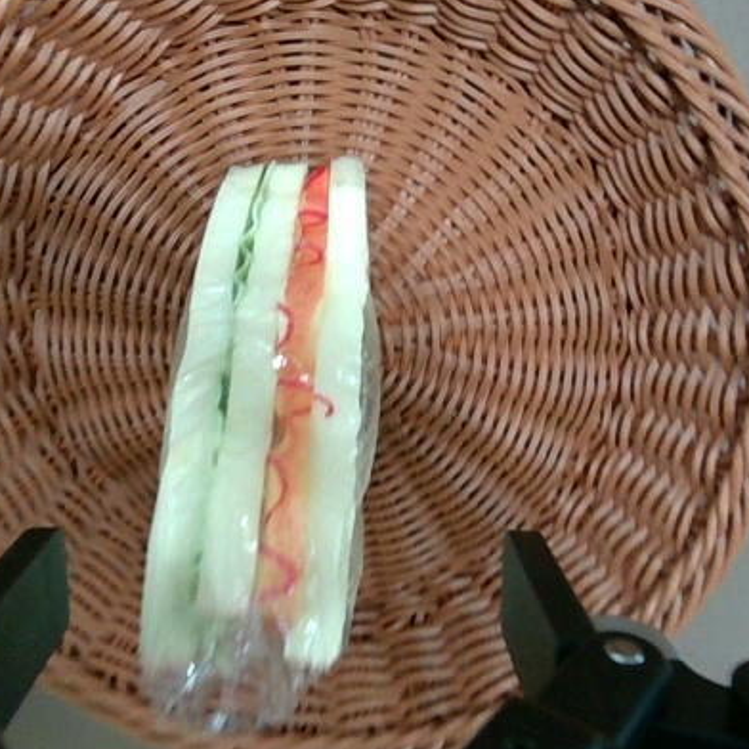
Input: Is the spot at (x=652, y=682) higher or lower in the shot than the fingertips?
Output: lower
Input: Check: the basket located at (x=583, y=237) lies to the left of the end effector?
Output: no
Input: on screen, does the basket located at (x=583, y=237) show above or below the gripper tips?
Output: above
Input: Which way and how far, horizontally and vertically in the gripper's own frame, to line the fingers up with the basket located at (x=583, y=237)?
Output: right: 9.7 cm, up: 5.9 cm
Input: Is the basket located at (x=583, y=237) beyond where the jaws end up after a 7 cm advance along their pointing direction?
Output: yes
